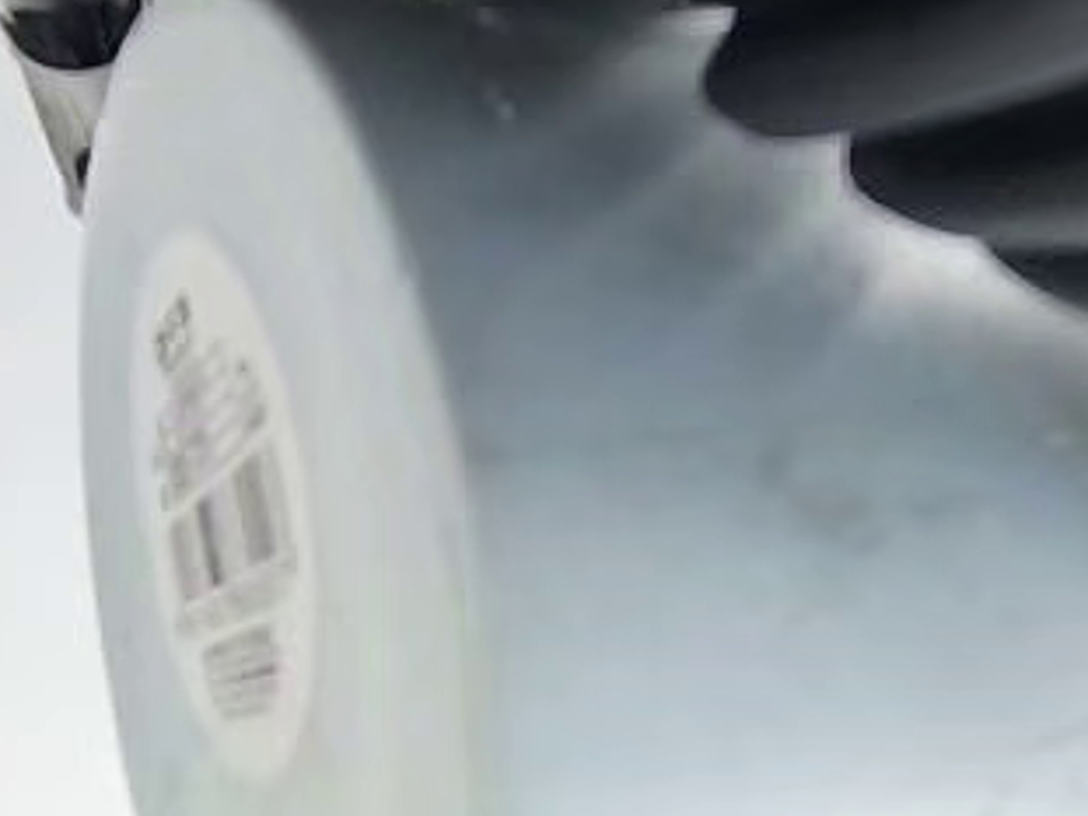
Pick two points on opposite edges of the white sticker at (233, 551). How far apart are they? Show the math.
Real span: about 4.3 cm
Endpoints: (186, 235), (267, 779)
Apparent span = sqrt((267 - 186)^2 + (779 - 235)^2) = 550 px
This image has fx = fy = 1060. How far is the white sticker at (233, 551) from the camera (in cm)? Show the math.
Depth = focal length * real span / apparent span = 1060 * 4.3 / 550 = 8.3 cm
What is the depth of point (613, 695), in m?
0.065
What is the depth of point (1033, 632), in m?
0.067
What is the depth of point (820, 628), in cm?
7.3
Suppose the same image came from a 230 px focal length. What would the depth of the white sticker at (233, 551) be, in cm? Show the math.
Depth = focal length * real span / apparent span = 230 * 4.3 / 550 = 1.8 cm
